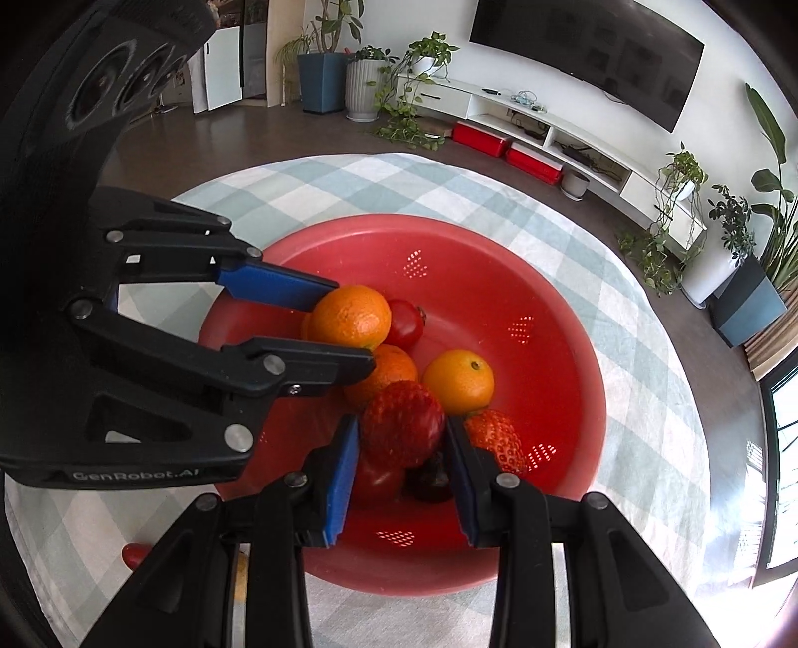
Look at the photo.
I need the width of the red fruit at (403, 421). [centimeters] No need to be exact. 3 cm
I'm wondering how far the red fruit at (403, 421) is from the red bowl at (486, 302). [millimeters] 115 mm
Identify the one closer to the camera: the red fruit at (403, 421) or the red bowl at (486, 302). the red fruit
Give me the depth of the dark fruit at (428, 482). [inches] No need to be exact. 5 in
